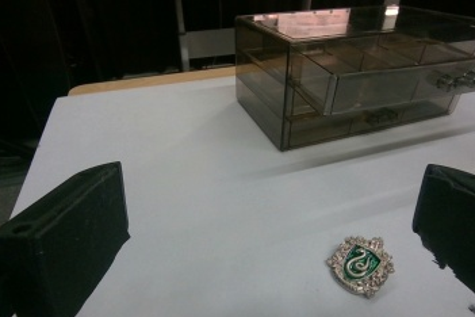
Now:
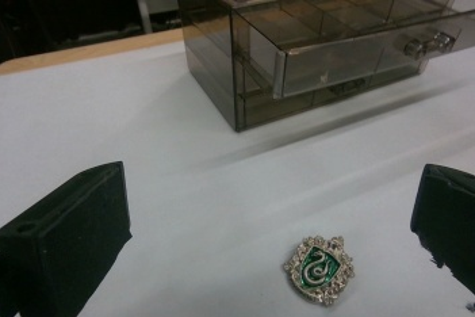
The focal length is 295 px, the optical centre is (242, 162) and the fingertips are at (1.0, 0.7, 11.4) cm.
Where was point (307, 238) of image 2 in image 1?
[349, 238]
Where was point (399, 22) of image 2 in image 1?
[431, 62]
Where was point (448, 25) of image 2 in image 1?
out of view
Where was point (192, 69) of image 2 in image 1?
[240, 99]
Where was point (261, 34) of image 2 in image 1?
[315, 63]
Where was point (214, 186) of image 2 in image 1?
[261, 193]
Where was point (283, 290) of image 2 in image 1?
[327, 281]
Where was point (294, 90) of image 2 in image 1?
[341, 110]
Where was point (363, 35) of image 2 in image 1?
[401, 68]
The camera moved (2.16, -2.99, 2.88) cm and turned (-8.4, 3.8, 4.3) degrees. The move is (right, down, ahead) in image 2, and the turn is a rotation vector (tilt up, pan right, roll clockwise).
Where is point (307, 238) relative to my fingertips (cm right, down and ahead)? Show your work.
Match in image 1: (349, 238)
Lens distortion: small
With the camera's turn undone = (349, 238) rotated by (8.4, -3.8, -4.3) degrees = (329, 185)
Disparity in y = 185 - 238 = -53 px
Pixels from centre = 185 - 162 = 23 px
Depth = (focal length * move down - pixels from centre * move ahead) / disparity = (295 * (-2.99) - 23 * 2.88) / (-53) = (-882.05 - 66.24) / (-53) = -948.29 / (-53) = 17.9 cm
Right of the camera = (x - centre x) * depth / focal length = (307 - 242) * 17.9 / 295 = 3.9 cm
Down from the camera = (y - centre y) * depth / focal length = (238 - 162) * 17.9 / 295 = 4.6 cm
From the fingertips = (right, down, depth) - fingertips = (3.9, 4.6, 17.9) - (1.0, 0.7, 11.4) = (2.9, 3.9, 6.5) cm
Between the fingers? no
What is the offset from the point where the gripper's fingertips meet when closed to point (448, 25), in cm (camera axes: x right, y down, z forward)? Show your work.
Match in image 1: out of view, so can't triangulate
Depth by eye ~ 19.4 cm
Right of the camera ~ 13.7 cm
Down from the camera ~ -9.2 cm
From the fingertips = (right, down, depth) - fingertips = (13.7, -9.2, 19.4) - (1.0, 0.7, 11.4) = (12.7, -9.9, 8.0) cm
Between the fingers? no
